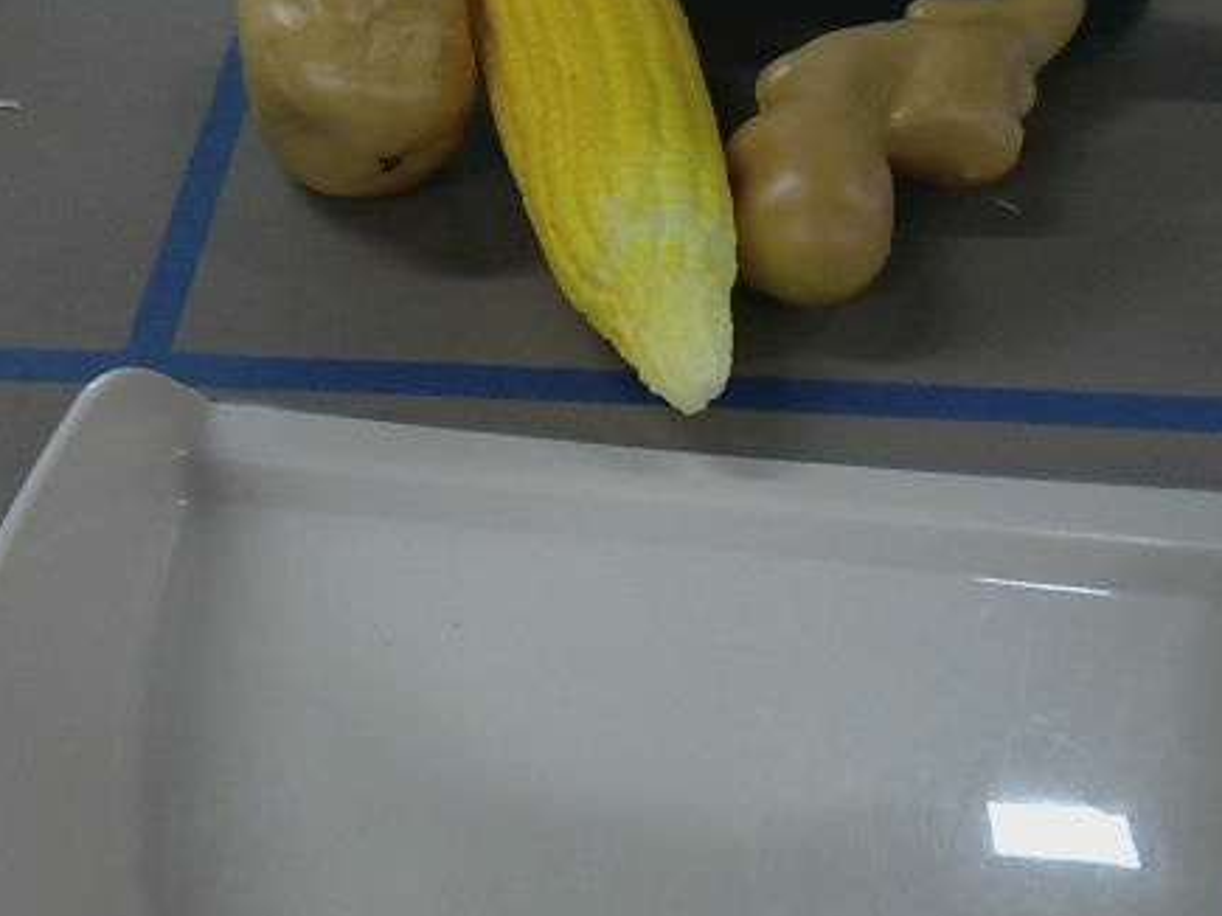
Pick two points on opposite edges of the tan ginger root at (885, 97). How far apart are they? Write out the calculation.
Real span ≈ 4.6 cm
Endpoints: (832, 31), (955, 185)
Span in the image = √((955 - 832)² + (185 - 31)²) = 197 px
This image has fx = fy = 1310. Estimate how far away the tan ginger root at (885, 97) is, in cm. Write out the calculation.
Depth = focal length × real span / span in the image = 1310 × 4.6 / 197 = 30.6 cm
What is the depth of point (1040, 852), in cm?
21.9
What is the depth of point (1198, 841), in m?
0.220
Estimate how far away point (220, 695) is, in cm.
23.8
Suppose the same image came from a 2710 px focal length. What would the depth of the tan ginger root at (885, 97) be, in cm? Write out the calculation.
Depth = focal length × real span / span in the image = 2710 × 4.6 / 197 = 63.3 cm
